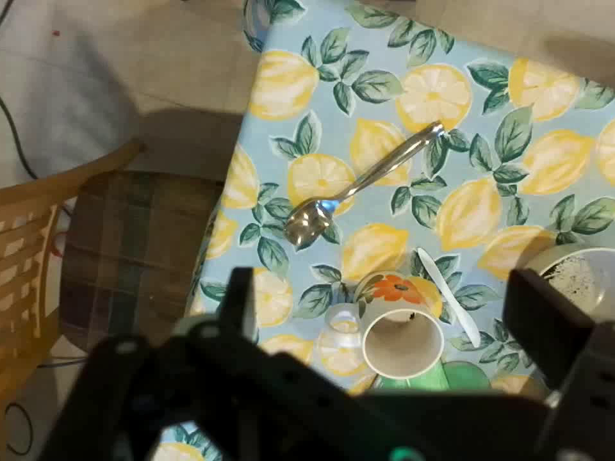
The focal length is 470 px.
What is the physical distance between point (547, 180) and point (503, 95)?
10.9 centimetres

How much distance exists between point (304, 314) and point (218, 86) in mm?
826

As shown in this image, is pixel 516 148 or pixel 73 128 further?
pixel 73 128

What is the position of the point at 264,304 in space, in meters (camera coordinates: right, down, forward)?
(-0.052, 0.090, 0.572)

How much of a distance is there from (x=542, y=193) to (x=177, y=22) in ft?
3.239

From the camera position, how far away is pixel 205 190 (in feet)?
2.759

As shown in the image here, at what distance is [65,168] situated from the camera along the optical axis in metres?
1.276

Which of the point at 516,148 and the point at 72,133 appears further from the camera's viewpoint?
the point at 72,133

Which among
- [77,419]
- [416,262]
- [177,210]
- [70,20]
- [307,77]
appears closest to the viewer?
[77,419]

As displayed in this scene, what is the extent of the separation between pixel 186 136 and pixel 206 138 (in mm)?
55

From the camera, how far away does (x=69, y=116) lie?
123.4cm

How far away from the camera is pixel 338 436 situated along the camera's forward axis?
0.075m

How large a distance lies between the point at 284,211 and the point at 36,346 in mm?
632

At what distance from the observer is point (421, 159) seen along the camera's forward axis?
1.704ft

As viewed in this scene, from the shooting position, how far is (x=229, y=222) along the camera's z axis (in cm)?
53.8

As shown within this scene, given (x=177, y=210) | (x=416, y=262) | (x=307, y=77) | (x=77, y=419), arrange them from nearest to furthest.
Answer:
(x=77, y=419), (x=307, y=77), (x=416, y=262), (x=177, y=210)

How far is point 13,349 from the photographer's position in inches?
31.73

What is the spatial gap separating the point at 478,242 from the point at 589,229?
0.126 m

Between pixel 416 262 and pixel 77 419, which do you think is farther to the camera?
pixel 416 262

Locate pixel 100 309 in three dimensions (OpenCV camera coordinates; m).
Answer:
(-0.401, 0.153, 0.898)

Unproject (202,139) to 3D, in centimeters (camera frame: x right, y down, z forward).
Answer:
(-28.3, -24.3, 125.2)

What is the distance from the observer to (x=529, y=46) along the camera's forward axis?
1212 millimetres

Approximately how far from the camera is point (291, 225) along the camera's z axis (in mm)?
529
